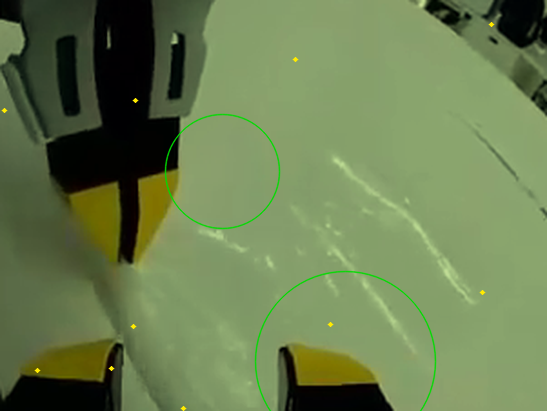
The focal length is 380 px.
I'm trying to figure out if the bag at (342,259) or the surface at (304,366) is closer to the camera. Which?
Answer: The surface at (304,366)
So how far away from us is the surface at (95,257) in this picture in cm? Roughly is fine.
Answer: 18 cm
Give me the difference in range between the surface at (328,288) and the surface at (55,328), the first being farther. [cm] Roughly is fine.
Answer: 8 cm
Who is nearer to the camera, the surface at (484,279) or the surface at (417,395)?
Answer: The surface at (417,395)
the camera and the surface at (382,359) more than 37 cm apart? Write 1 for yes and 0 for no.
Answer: 0
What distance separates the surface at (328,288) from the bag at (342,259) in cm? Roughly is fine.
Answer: 3 cm
